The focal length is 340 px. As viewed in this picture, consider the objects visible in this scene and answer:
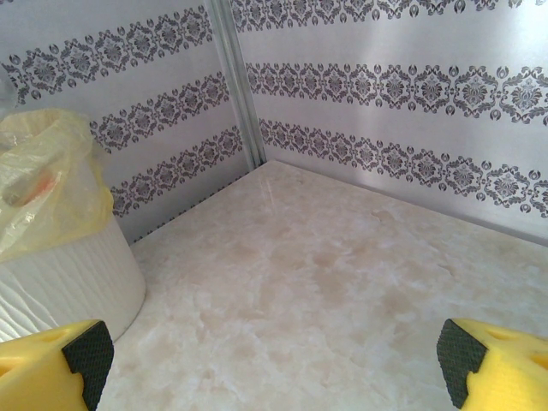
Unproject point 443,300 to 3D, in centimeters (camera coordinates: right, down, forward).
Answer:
(22.1, 12.0, 43.5)

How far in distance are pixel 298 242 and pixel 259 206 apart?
15.2 cm

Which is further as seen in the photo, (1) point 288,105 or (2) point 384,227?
(1) point 288,105

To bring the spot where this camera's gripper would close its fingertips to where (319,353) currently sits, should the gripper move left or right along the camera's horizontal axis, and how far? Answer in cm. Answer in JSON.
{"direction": "right", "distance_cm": 5.5}

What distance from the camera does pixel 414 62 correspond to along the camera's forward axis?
49.3cm

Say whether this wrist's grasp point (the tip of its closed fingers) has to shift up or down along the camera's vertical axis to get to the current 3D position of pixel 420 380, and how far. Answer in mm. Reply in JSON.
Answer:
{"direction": "down", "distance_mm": 151}

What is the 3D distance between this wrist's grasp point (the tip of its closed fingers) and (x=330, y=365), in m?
0.345

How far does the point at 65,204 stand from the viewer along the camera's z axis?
37.7 centimetres

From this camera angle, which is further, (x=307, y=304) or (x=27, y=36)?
(x=27, y=36)

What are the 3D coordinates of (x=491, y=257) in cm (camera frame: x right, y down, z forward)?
(31.0, 6.9, 47.5)

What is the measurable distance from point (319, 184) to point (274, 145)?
0.188 m

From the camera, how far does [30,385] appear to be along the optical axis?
6.5 cm

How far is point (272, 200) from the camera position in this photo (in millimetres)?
716

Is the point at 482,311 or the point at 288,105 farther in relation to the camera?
the point at 288,105

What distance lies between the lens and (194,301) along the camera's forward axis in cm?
52.5

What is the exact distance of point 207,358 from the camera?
17.25 inches

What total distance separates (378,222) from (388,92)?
0.711 ft

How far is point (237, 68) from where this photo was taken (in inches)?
30.53

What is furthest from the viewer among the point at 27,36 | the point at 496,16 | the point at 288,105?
the point at 288,105

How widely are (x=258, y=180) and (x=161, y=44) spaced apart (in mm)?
348

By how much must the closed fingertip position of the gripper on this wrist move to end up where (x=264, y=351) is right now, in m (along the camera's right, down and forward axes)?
(-0.014, 0.147, 0.337)

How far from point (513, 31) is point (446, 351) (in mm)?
455

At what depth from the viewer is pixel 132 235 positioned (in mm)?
751

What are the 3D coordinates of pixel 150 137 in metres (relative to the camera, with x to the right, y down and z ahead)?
(-0.263, -0.152, 0.713)

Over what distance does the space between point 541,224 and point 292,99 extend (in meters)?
0.493

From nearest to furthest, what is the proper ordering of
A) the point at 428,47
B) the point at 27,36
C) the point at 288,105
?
the point at 428,47 → the point at 27,36 → the point at 288,105

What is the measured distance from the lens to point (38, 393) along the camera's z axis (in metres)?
0.067
